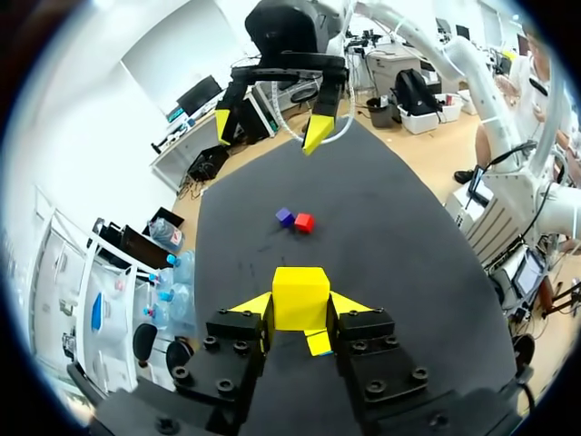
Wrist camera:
**Question:** I need the actual distance from the spot at pixel 369,188 to the yellow cube at 300,294, not the on-screen one. Report lengths in inches. No need to be exact. Answer in JSON.
**Answer:** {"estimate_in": 16}

**Question:** What distance separates the yellow cube at 300,294 from the camera? Report lengths in inches. No need to be exact. Answer in JSON.
**Answer:** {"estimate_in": 4}

**Question:** Identify the one closer to the camera: the spot at pixel 368,373 or the spot at pixel 305,117. Answer in JSON.
**Answer:** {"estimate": "spot at pixel 368,373"}

